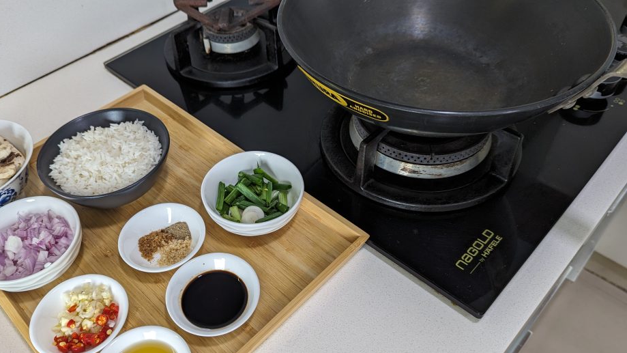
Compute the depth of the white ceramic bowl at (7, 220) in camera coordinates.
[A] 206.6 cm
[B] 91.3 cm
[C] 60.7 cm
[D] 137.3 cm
C
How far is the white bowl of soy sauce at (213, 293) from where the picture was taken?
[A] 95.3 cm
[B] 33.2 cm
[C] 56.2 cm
C
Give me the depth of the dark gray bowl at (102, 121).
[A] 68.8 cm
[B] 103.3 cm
A
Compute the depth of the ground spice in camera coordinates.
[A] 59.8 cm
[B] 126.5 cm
A
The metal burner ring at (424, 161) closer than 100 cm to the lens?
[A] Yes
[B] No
A
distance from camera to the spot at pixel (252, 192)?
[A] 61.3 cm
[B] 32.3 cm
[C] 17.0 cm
A
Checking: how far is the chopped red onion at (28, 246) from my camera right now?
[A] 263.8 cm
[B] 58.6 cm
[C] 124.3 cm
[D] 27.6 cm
B
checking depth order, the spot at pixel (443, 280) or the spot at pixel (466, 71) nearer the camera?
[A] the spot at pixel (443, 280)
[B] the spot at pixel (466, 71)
A
